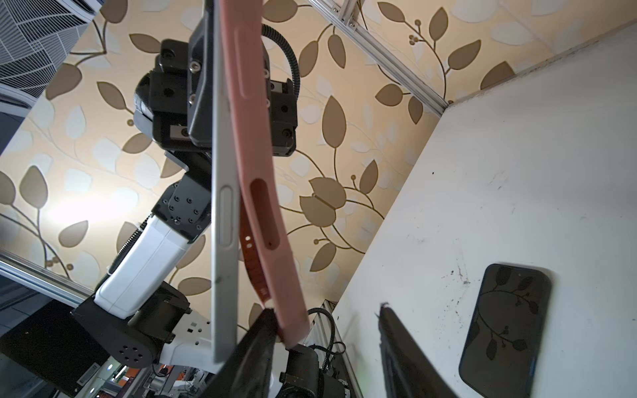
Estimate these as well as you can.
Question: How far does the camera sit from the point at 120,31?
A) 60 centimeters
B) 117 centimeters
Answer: A)

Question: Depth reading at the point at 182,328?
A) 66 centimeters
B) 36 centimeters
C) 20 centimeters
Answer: B)

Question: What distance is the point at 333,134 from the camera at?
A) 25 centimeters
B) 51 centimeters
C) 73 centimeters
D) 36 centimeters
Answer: C)

